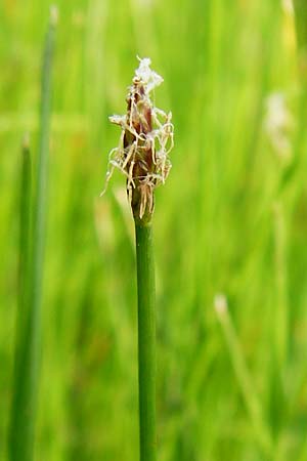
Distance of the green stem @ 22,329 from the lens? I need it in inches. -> 5.3 inches.
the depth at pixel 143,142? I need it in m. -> 0.106 meters.
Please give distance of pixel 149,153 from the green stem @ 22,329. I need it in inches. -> 1.4 inches.
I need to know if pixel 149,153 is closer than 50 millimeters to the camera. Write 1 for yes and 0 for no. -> 0
